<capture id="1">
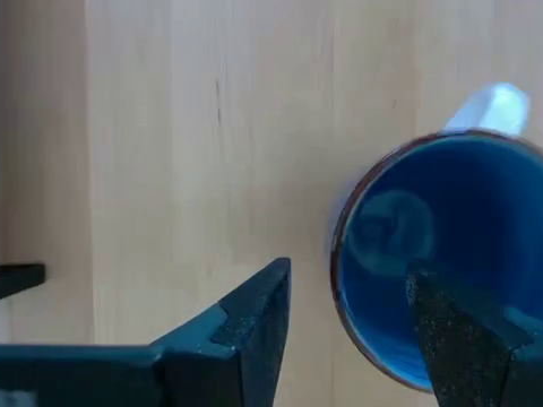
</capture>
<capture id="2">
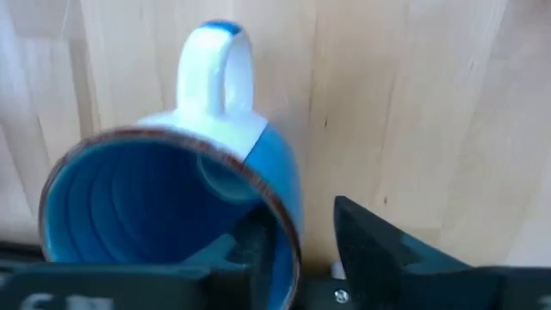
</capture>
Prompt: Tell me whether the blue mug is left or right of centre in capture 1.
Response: right

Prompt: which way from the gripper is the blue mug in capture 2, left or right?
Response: left

